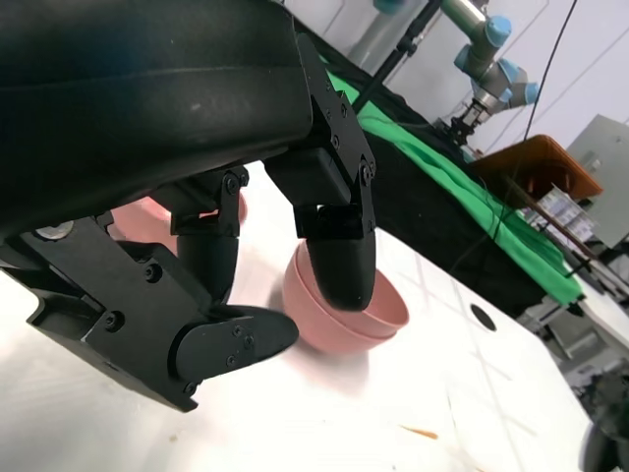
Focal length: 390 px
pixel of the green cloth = (462, 188)
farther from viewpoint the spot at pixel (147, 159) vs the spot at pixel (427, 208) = spot at pixel (427, 208)
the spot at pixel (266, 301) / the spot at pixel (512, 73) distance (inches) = 48.5
